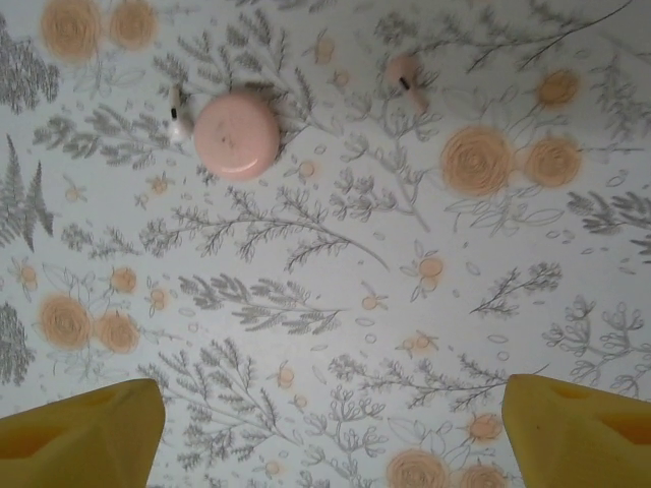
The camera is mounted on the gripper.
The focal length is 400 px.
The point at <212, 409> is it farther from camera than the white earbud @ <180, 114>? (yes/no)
yes
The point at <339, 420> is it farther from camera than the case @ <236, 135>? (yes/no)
yes
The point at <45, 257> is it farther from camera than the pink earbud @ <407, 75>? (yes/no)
yes
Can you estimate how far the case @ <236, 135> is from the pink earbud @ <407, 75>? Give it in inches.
Somewhere around 4.0in.
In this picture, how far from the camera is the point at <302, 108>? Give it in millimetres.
Approximately 233mm.
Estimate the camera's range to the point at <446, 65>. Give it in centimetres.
About 21.9cm.
